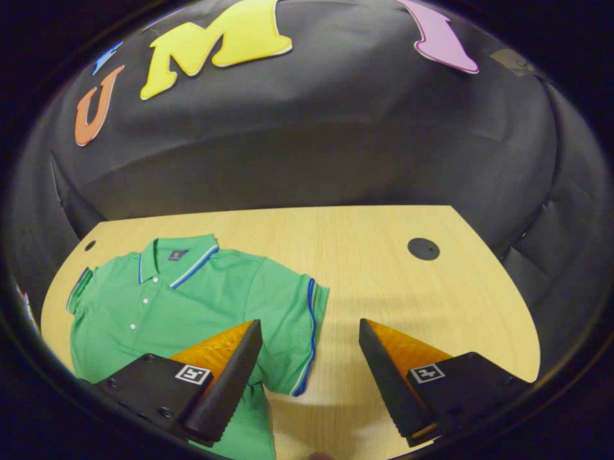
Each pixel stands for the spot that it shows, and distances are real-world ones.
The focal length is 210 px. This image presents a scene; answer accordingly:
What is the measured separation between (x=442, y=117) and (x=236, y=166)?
40.8 centimetres

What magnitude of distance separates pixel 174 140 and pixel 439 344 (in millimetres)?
560

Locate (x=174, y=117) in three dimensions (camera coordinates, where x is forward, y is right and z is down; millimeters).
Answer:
(277, -258, -253)

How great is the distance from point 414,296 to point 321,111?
338mm

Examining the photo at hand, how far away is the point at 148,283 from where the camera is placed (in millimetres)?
243

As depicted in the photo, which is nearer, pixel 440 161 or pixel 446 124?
pixel 446 124

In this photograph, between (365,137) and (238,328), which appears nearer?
(238,328)

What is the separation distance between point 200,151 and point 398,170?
0.385 m

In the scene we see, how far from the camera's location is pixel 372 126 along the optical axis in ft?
0.973

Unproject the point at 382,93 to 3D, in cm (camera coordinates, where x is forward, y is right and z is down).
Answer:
(25.0, 12.3, -25.8)

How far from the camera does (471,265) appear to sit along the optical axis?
0.236 m

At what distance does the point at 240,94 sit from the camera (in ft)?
0.856

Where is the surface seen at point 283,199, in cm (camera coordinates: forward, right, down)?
(41.2, -4.8, -7.0)

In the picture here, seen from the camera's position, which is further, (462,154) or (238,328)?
(462,154)

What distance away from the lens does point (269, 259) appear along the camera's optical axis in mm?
290

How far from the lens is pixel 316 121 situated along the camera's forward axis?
0.297 m

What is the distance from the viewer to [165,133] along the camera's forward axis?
0.978 ft

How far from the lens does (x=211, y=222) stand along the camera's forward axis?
15.49 inches

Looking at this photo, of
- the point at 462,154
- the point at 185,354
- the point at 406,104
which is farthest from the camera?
the point at 462,154

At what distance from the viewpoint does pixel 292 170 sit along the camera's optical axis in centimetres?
36.5

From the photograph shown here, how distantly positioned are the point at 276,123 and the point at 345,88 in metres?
0.135

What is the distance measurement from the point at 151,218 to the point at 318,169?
0.460 m

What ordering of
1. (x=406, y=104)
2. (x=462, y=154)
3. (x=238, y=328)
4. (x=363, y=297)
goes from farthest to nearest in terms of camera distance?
(x=462, y=154) > (x=406, y=104) > (x=363, y=297) > (x=238, y=328)
